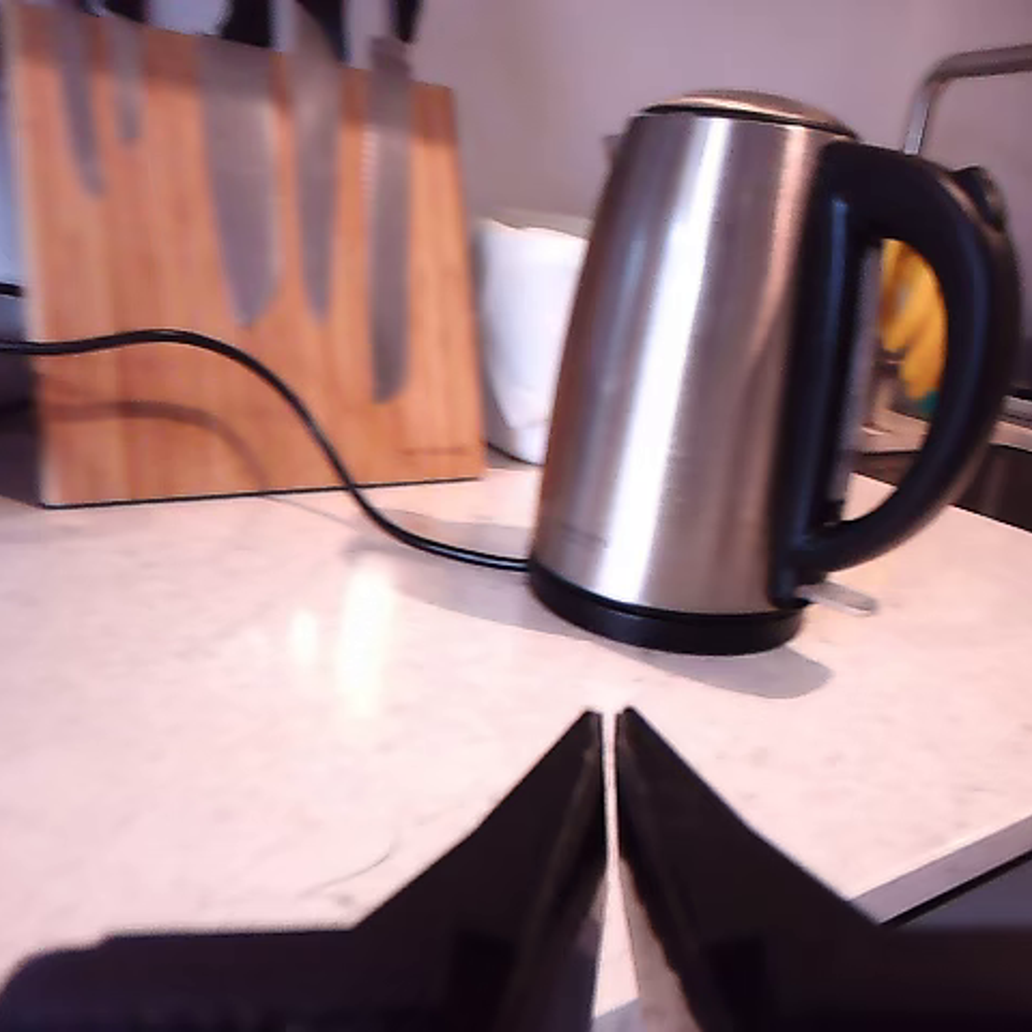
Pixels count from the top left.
To drag the kettle located at (686, 532) toward the centre of the photo, which way should it be pulled, right or left?
Left.
Suppose the kettle located at (686, 532) gets bumped rightward in the photo. Does that move it toward the centre?
No.
